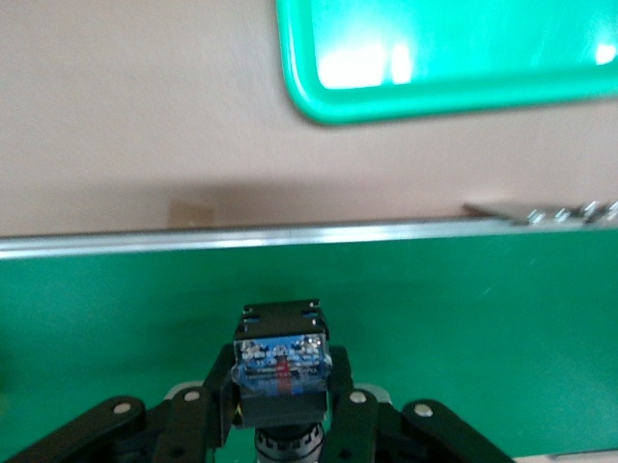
Say which is nearer to the lens: point (383, 83) or the push-button switch near (281, 371).
1. point (383, 83)
2. the push-button switch near (281, 371)
2.
Say which is nearer to the lens: point (134, 253) or point (443, 141).
1. point (443, 141)
2. point (134, 253)
2.
Say which is nearer to the lens: point (362, 247) or point (463, 108).
1. point (362, 247)
2. point (463, 108)
1.
Please give distance of point (134, 253) from the push-button switch near (281, 371).
1. 4.5 cm
2. 6.6 cm
3. 9.5 cm
3.
Give the depth of point (59, 245) relative to the camera.
1. 9.3 cm
2. 18.1 cm
2.
Guess how far point (389, 340) is from the lens.
1. 5.9 cm
2. 20.2 cm
3. 8.9 cm
4. 13.4 cm
2.
